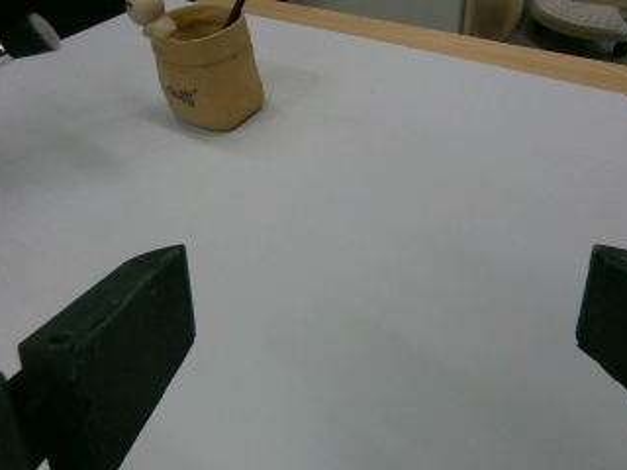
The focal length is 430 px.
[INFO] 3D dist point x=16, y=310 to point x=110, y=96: 10in
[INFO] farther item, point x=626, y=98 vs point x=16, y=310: Point x=626, y=98
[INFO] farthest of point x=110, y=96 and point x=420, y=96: Point x=110, y=96
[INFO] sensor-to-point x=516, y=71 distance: 15in
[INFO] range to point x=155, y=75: 18in
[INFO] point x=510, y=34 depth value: 68in
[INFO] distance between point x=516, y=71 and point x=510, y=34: 65in
